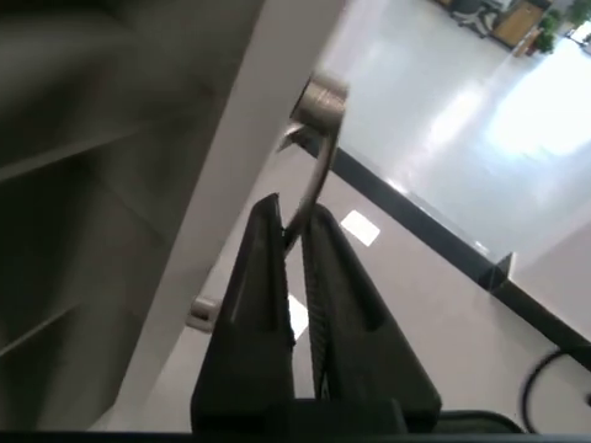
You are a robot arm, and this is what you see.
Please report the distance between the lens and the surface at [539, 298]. 1.43 m.
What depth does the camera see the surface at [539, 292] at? 1.43 m.
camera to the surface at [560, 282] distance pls 1.38 m.
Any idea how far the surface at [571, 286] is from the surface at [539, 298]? 0.10 m.
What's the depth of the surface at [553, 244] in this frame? 1.37 m.
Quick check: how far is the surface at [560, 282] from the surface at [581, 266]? 0.08 m.
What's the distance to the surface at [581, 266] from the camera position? 1.34 m.
